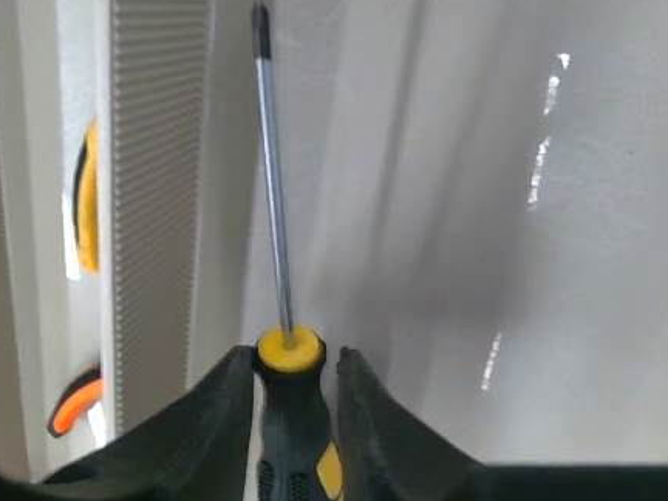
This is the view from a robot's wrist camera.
- Could you estimate how far point (96, 243) is from the camera?
[A] 165mm
[B] 362mm
[C] 244mm
[D] 111mm
- C
- Distance of point (500, 435) relative to the black-and-yellow screwdriver located at (293, 443)?
[A] 123mm
[B] 31mm
[C] 62mm
- C
- Please report the distance between the lens and the black-and-yellow screwdriver located at (293, 443).
[A] 140mm
[B] 1000mm
[C] 270mm
[D] 519mm
- A
- Quick sanity check: point (192, 347) more than 400mm out from the camera?
[A] No
[B] Yes
- A
